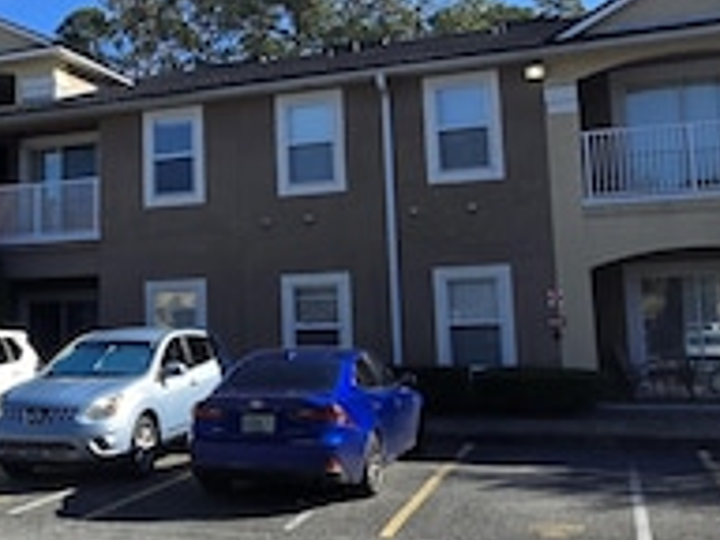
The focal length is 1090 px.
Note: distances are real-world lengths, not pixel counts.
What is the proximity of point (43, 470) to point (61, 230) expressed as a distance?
9012mm

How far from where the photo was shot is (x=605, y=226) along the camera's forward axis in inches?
688

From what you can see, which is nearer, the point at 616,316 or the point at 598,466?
the point at 598,466

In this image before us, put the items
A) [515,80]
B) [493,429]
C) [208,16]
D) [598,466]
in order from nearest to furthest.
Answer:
[598,466], [493,429], [515,80], [208,16]

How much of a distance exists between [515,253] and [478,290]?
848 mm

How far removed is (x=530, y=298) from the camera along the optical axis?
1764 centimetres

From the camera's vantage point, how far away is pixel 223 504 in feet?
34.2

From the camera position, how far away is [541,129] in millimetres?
17896

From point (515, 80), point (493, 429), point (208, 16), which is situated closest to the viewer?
point (493, 429)

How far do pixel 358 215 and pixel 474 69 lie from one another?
3070 mm

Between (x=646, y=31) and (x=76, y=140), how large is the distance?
11.0 m

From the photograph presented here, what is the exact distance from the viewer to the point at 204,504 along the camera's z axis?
10.4 meters

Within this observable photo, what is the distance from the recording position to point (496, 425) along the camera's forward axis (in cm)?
1541

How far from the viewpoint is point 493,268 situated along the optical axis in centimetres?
1783

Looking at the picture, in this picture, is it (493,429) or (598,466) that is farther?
(493,429)

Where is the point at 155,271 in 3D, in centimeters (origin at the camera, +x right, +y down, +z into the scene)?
(-373, 2, 1939)

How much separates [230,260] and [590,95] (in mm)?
6659

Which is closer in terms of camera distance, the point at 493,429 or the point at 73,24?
the point at 493,429

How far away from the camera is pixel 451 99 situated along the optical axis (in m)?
18.3

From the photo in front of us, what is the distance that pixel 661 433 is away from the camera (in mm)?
14301

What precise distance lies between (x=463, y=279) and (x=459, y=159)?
197 cm

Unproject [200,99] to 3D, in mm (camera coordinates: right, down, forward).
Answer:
(-2905, -3083, 19240)

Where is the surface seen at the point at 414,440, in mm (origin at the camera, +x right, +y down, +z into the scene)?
(554, 1916, 12766)
